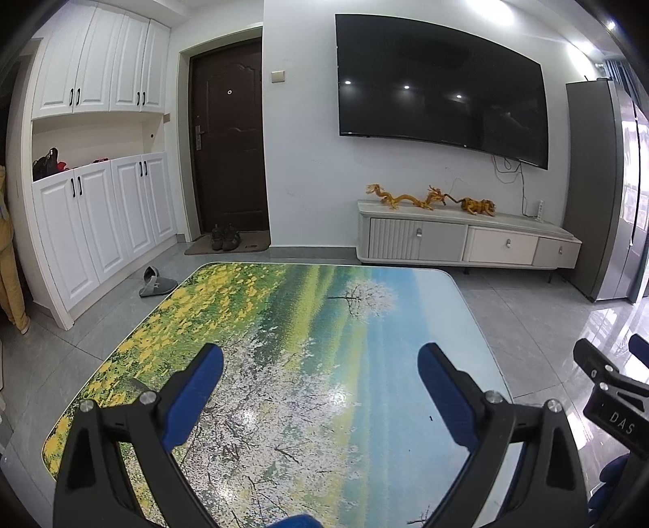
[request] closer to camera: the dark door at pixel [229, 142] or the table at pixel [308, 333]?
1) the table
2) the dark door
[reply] 1
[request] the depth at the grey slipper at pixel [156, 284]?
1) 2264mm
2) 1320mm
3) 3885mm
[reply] 2
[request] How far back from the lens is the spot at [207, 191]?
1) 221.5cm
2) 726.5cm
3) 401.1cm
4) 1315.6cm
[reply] 1
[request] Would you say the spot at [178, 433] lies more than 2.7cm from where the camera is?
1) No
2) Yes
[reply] 2
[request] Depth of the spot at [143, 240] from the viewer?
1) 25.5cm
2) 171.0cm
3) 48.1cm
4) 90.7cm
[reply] 2
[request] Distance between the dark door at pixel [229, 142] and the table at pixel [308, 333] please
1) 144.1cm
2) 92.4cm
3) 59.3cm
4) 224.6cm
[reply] 4
